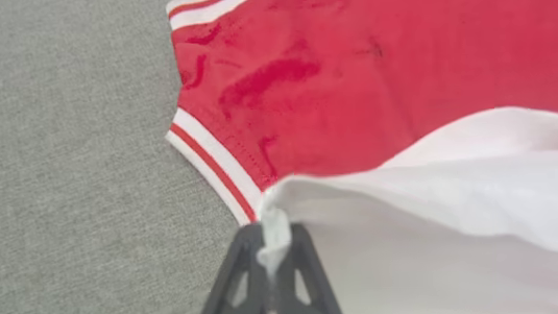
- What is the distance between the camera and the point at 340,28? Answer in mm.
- The point at 340,28 sits about 259 mm away.
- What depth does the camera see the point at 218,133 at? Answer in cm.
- Its depth is about 22 cm.
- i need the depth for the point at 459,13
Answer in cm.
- 26 cm or so.
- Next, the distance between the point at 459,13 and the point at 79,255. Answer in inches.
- 8 in
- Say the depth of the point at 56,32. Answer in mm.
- The point at 56,32 sits about 293 mm away.
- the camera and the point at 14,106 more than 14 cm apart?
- Yes.
